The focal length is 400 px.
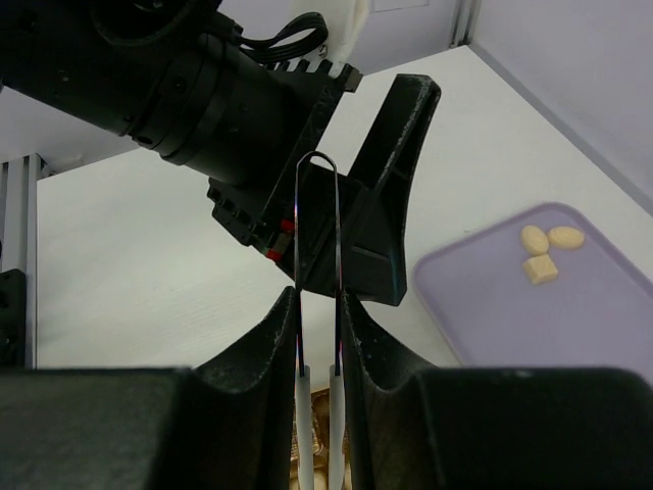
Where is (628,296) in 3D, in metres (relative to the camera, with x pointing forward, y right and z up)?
(0.409, 0.315, -0.053)

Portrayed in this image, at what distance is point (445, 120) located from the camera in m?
0.57

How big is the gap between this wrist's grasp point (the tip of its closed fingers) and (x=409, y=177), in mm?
72

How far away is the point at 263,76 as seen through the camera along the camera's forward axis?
0.567ft

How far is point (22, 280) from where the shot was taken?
46.5 cm

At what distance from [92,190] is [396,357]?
580 millimetres

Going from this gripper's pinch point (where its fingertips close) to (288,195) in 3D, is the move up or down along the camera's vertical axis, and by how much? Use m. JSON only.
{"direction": "up", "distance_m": 0.043}

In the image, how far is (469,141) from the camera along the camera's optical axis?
547 mm

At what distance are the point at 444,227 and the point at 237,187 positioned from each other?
1.099ft

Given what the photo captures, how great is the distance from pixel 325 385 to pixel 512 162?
372 millimetres

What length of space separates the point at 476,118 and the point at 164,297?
482mm

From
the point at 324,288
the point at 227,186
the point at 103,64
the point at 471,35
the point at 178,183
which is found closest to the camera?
the point at 103,64

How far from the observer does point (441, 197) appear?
0.50 meters

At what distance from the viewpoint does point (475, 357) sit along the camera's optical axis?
38.7 centimetres

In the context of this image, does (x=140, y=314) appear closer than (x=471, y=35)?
Yes

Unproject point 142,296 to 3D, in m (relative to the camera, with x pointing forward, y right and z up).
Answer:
(0.451, -0.207, -0.058)

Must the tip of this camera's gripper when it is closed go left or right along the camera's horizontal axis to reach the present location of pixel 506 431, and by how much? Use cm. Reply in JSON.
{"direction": "right", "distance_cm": 1.6}

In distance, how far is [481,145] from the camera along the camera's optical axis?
54.2 cm

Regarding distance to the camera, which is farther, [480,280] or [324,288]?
[480,280]

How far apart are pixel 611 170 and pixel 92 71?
587 millimetres

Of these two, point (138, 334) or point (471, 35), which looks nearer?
point (138, 334)

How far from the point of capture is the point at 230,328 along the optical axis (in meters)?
0.42

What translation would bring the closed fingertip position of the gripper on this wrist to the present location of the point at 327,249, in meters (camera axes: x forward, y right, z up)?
(0.020, 0.003, 0.019)

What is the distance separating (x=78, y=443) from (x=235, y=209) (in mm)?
173

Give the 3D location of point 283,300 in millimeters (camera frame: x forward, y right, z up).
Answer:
(136, -14, -19)

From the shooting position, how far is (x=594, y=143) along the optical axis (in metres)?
0.54

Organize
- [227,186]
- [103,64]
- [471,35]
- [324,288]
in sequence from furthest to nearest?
[471,35], [227,186], [324,288], [103,64]
